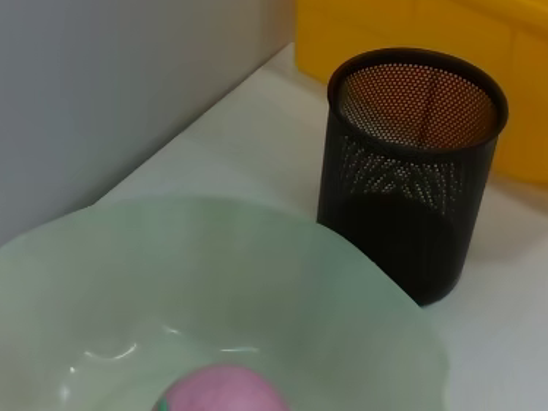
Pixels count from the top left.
the spot at pixel 177,383 z-depth ... 35.7 centimeters.
direct distance the spot at pixel 284,300–the spot at pixel 177,383 ... 8.0 centimeters.
camera-to-spot at pixel 385,410 distance ... 37.3 centimeters.
nearest pick (the spot at pixel 113,94, the spot at pixel 63,278) ... The spot at pixel 63,278.
depth at the spot at pixel 284,300 ... 41.9 centimeters.
the spot at pixel 63,278 ↔ the spot at pixel 385,410 distance ... 15.2 centimeters.
the spot at pixel 412,373 depth from viewpoint ... 36.9 centimeters.
the spot at pixel 338,269 distance from viewpoint ... 40.6 centimeters.
